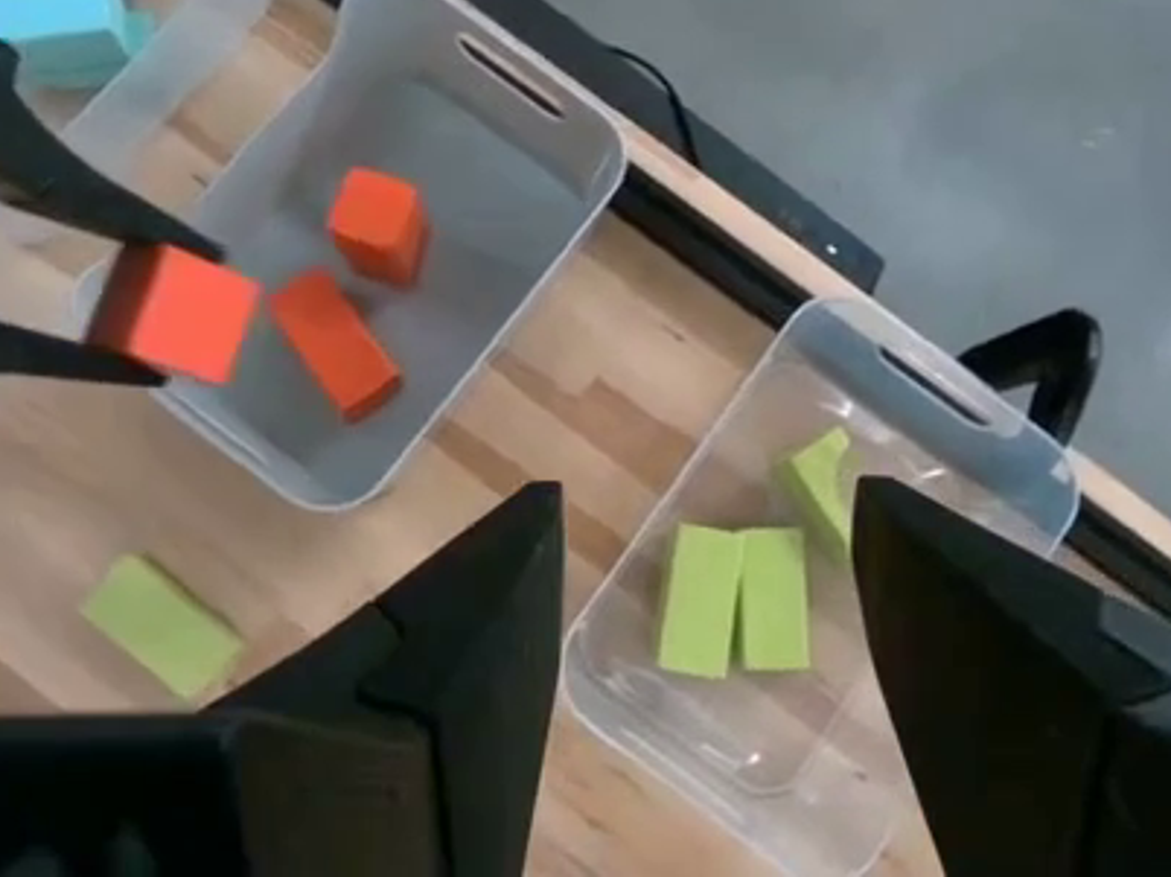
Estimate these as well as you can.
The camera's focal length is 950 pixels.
If the robot picked up the block located at (144, 613), it would carry it to the orange cube located at (377, 219) by moving it to the right in the frame.
Vertical direction of the orange cube located at (377, 219) from the block located at (144, 613) in the frame: up
